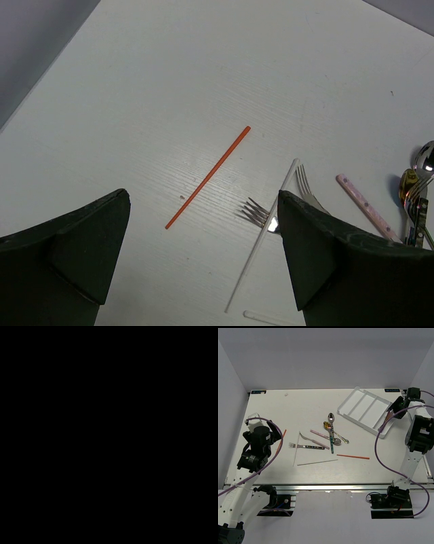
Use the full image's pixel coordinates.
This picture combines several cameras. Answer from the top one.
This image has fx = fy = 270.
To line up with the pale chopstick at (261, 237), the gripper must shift right.
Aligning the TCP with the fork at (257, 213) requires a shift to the right.
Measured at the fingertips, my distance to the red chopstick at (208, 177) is 22.3cm.
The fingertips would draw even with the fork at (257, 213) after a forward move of 10.3cm.
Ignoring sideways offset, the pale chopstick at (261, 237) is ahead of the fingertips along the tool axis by 7.3cm.
